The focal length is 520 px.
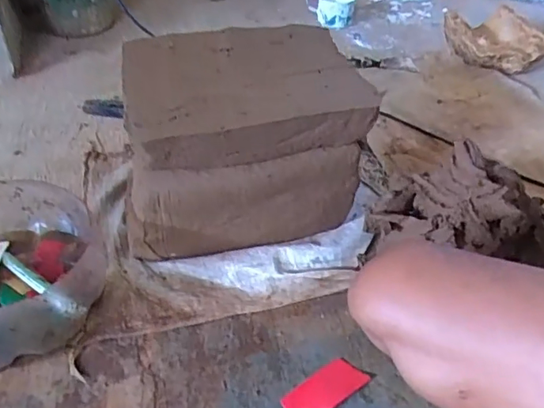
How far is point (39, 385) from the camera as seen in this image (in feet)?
2.060

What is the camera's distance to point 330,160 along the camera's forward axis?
718mm

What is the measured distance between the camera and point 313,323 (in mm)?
716

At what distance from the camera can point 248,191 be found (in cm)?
70.4

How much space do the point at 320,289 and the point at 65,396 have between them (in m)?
0.360

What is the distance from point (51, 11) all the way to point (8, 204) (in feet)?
2.504

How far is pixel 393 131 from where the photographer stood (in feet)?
3.498

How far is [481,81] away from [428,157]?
332mm

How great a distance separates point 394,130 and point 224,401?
659 mm

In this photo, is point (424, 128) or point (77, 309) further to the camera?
point (424, 128)

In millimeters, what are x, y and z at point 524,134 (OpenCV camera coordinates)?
(520, -144, 1072)

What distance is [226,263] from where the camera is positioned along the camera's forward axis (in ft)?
2.494

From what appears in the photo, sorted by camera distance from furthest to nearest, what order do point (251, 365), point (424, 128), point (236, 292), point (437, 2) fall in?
1. point (437, 2)
2. point (424, 128)
3. point (236, 292)
4. point (251, 365)

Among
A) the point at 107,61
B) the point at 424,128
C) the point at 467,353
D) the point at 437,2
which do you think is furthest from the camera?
the point at 437,2

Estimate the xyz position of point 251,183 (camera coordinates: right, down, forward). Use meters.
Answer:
(-0.027, -0.028, 0.697)

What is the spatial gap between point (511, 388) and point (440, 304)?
78 mm

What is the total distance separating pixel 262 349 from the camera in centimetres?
68.0

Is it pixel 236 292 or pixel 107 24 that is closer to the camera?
pixel 236 292

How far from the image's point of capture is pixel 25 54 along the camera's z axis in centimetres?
122.9

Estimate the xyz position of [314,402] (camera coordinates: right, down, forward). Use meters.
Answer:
(0.051, 0.238, 0.627)

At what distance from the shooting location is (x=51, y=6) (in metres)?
1.300

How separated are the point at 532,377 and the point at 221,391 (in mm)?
375

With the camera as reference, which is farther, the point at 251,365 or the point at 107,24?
the point at 107,24
